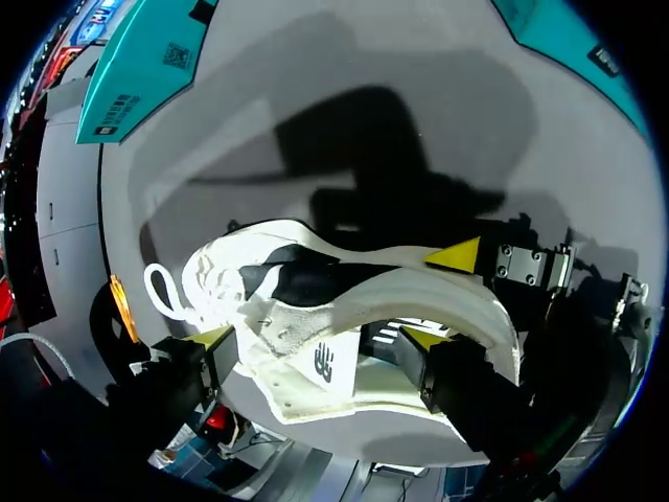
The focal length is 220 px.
How far does the surface at (326, 423) lie from the point of view of this shot? Reply in plain English.
Answer:
About 25.5 cm.
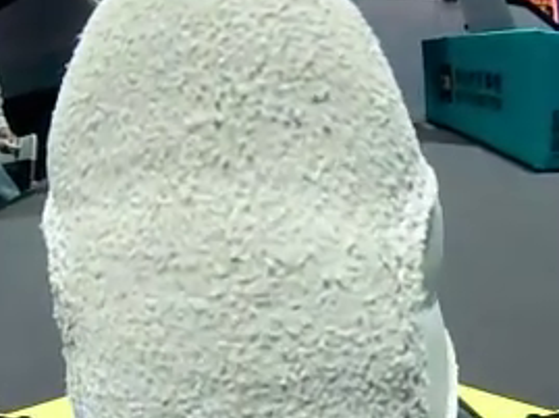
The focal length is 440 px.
How far does the surface at (408, 42) lie from the point of view of this shot? Reply in plain English.
Answer:
About 244.3 cm.
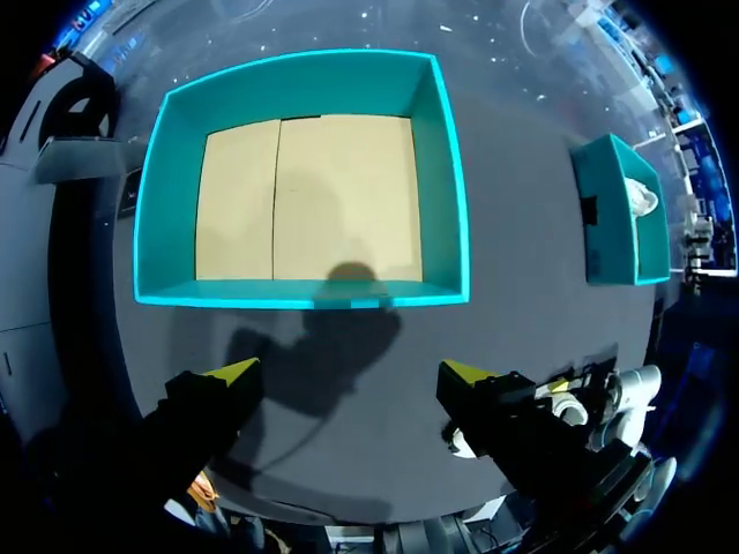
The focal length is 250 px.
How far does the surface at (375, 300) lie from the point of view of this shot? Reply in plain English.
Answer:
About 20.6 cm.
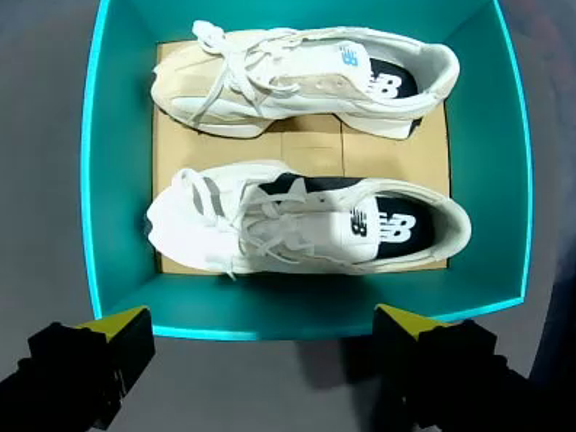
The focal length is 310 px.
How far does the surface at (266, 92) lie from the point of view of this shot? Reply in plain English.
Answer:
About 23.4 cm.
